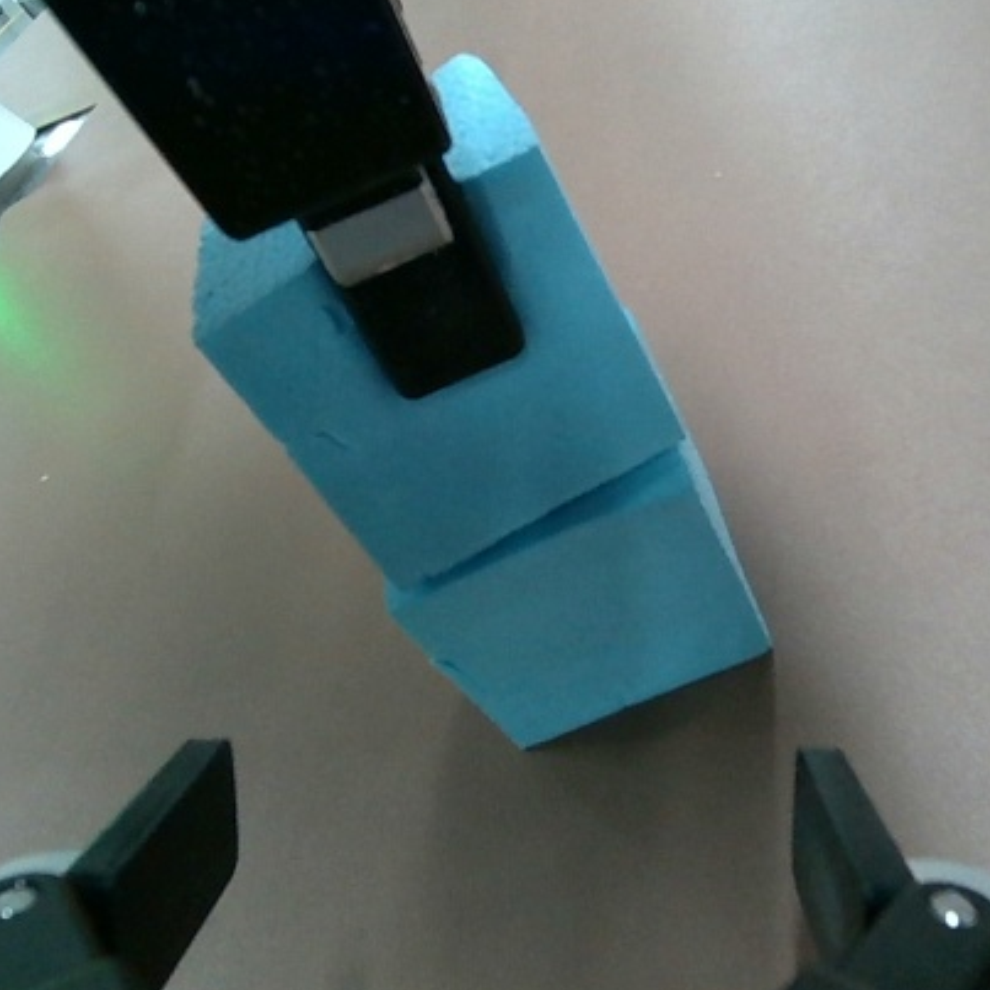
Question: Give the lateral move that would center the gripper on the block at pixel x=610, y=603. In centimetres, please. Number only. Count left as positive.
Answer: -1.6

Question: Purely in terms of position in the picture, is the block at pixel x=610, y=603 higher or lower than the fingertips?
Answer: higher

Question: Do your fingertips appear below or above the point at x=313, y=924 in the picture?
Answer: above

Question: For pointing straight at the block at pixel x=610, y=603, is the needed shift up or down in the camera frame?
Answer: up

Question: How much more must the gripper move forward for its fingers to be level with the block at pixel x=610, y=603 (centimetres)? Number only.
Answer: 2.8

